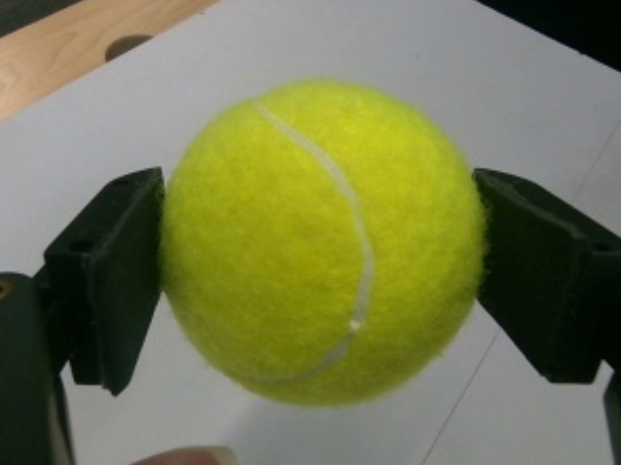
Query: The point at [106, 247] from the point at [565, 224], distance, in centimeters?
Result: 7.8 centimeters
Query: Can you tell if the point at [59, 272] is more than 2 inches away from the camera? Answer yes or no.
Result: yes
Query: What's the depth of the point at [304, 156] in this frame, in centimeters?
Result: 6.2 centimeters
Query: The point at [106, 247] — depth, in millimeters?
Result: 73 millimeters
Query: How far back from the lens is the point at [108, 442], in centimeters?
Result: 18.4 centimeters
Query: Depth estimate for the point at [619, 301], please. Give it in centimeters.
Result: 7.8 centimeters
